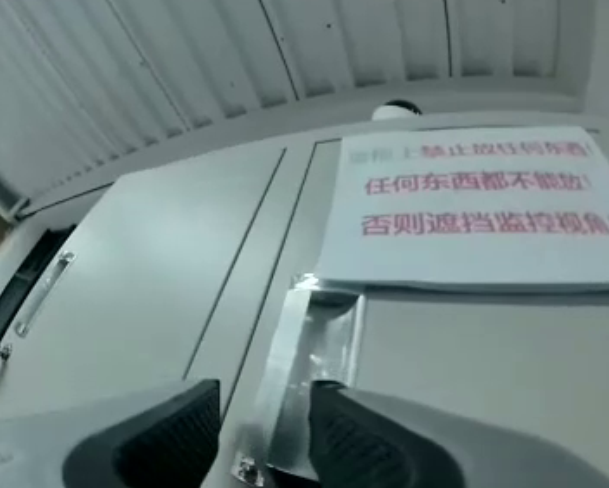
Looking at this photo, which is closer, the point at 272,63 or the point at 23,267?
the point at 272,63

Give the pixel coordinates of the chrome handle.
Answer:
(307,372)

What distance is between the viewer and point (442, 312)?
11.4 cm

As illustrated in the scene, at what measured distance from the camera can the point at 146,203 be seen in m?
0.260

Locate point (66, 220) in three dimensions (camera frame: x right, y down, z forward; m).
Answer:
(-2.680, -0.292, 2.246)

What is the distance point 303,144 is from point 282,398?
0.715 ft

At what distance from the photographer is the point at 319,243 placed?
159 mm

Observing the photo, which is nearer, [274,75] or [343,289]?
[343,289]

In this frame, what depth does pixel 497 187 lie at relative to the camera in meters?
0.148

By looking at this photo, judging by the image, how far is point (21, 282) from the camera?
1.869 m

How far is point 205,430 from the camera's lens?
78mm

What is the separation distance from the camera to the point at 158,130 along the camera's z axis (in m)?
1.518

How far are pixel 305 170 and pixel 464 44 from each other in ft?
4.061

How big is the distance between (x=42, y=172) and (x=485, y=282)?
375.3cm

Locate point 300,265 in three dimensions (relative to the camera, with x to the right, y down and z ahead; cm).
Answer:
(-0.2, 1.3, 15.2)

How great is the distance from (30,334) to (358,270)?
1.013 feet

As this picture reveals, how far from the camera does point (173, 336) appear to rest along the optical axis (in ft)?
0.455

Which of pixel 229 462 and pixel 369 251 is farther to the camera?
pixel 369 251
